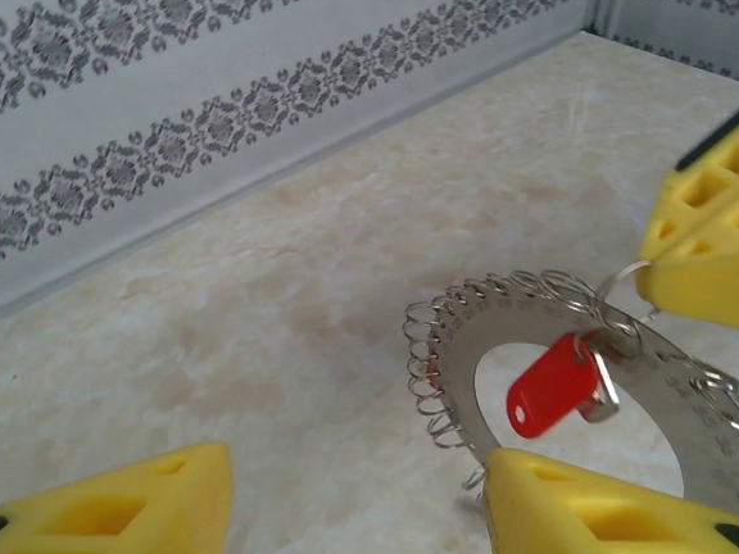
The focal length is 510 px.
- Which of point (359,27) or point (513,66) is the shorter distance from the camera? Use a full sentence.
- Out of point (359,27) and point (513,66), closest to the camera is point (359,27).
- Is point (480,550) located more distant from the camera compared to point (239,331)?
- No.
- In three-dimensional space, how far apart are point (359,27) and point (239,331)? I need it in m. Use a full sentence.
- Measured point to point, point (359,27) and point (239,331) are 0.395 metres apart.
